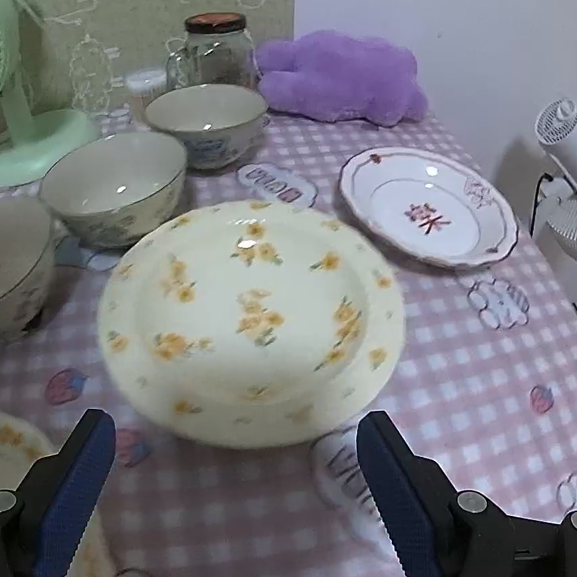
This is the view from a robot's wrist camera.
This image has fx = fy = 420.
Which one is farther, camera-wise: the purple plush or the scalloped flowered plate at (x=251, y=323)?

the purple plush

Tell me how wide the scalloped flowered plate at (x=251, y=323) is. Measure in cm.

20.1 cm

